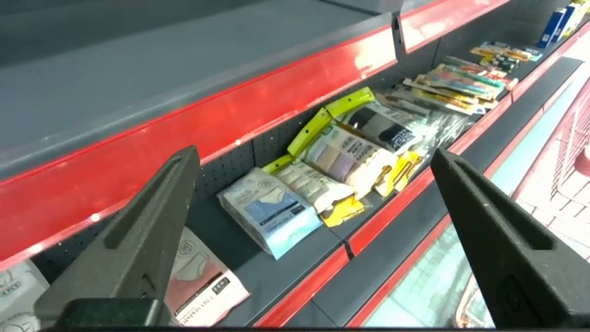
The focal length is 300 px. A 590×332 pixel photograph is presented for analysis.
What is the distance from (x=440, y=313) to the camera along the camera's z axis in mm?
1014

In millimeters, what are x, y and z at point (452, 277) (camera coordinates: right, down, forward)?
(578, 388, 1106)

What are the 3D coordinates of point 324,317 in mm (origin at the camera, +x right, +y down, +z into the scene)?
(89, 431, 890)

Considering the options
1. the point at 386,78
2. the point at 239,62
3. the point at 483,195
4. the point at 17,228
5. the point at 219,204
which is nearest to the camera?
the point at 483,195

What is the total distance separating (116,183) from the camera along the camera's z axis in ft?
0.62

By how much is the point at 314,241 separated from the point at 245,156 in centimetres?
28.7

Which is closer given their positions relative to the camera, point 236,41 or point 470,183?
point 470,183

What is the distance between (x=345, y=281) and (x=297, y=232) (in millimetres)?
458

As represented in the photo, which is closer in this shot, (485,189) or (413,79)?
(485,189)

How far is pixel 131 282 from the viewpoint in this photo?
76 mm

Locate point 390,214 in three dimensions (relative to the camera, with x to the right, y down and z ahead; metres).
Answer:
(0.218, 0.098, 0.689)

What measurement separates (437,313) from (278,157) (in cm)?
75.9

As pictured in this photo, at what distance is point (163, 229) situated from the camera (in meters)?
0.10

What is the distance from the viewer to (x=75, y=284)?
70mm

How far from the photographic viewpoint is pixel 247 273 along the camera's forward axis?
0.56m

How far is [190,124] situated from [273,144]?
0.60 meters

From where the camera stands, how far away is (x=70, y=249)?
0.54 m

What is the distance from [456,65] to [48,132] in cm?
131.2

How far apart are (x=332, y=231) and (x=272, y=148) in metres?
0.29

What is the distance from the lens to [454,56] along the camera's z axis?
1.23 m

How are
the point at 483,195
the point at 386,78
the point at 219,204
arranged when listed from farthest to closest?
1. the point at 386,78
2. the point at 219,204
3. the point at 483,195

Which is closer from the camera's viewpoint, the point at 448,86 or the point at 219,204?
the point at 219,204

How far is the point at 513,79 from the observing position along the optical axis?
1.07 meters
